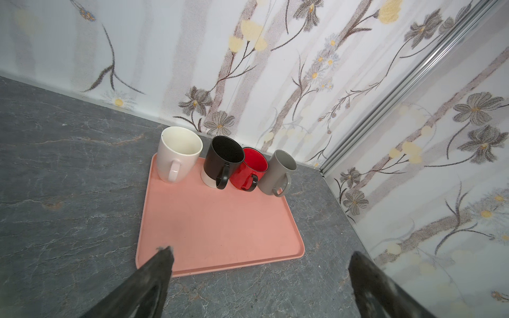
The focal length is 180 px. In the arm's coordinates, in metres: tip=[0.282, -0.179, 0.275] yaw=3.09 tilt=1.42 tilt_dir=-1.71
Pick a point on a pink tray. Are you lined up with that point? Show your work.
Pink tray: pixel (227, 229)
Spot straight below the gripper: below the picture
Offset right in the picture ≈ 0.078 m
Offset up in the picture ≈ 0.186 m
Picture right, in the arm's axes = (cos(yaw), sin(yaw)) = (cos(3.09), sin(3.09)) = (-0.999, 0.052)
Picture up, in the arm's axes = (-sin(yaw), cos(yaw)) = (-0.052, -0.999)
Move = offset right × picture right + offset up × picture up = 0.078 × (-0.999, 0.052) + 0.186 × (-0.052, -0.999) = (-0.088, -0.182) m
Goal = tip + move = (0.282, -0.179) + (-0.088, -0.182) = (0.194, -0.361) m
Distance to move = √((-0.088)² + (-0.182)²) = 0.202 m
Lined up (within 0.02 m)? 0.202 ≥ 0.02, so no
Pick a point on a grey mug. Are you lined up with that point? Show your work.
Grey mug: pixel (276, 179)
Spot straight below the gripper: below the picture
Offset right in the picture ≈ 0.177 m
Offset up in the picture ≈ 0.327 m
Picture right, in the arm's axes = (cos(yaw), sin(yaw)) = (cos(3.09), sin(3.09)) = (-0.999, 0.052)
Picture up, in the arm's axes = (-sin(yaw), cos(yaw)) = (-0.052, -0.999)
Move = offset right × picture right + offset up × picture up = 0.177 × (-0.999, 0.052) + 0.327 × (-0.052, -0.999) = (-0.194, -0.317) m
Goal = tip + move = (0.282, -0.179) + (-0.194, -0.317) = (0.088, -0.496) m
Distance to move = √((-0.194)² + (-0.317)²) = 0.372 m
Lined up (within 0.02 m)? 0.372 ≥ 0.02, so no
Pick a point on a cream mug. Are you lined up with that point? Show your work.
Cream mug: pixel (181, 145)
Spot straight below the gripper: below the picture
Offset right in the picture ≈ -0.084 m
Offset up in the picture ≈ 0.290 m
Picture right, in the arm's axes = (cos(yaw), sin(yaw)) = (cos(3.09), sin(3.09)) = (-0.999, 0.052)
Picture up, in the arm's axes = (-sin(yaw), cos(yaw)) = (-0.052, -0.999)
Move = offset right × picture right + offset up × picture up = -0.084 × (-0.999, 0.052) + 0.290 × (-0.052, -0.999) = (0.069, -0.294) m
Goal = tip + move = (0.282, -0.179) + (0.069, -0.294) = (0.351, -0.473) m
Distance to move = √(0.069² + (-0.294)²) = 0.302 m
Lined up (within 0.02 m)? 0.302 ≥ 0.02, so no
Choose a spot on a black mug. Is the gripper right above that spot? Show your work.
Black mug: pixel (218, 158)
Spot straight below the gripper: below the picture
Offset right in the picture ≈ -0.002 m
Offset up in the picture ≈ 0.271 m
Picture right, in the arm's axes = (cos(yaw), sin(yaw)) = (cos(3.09), sin(3.09)) = (-0.999, 0.052)
Picture up, in the arm's axes = (-sin(yaw), cos(yaw)) = (-0.052, -0.999)
Move = offset right × picture right + offset up × picture up = -0.002 × (-0.999, 0.052) + 0.271 × (-0.052, -0.999) = (-0.012, -0.271) m
Goal = tip + move = (0.282, -0.179) + (-0.012, -0.271) = (0.270, -0.450) m
Distance to move = √((-0.012)² + (-0.271)²) = 0.271 m
Lined up (within 0.02 m)? 0.271 ≥ 0.02, so no
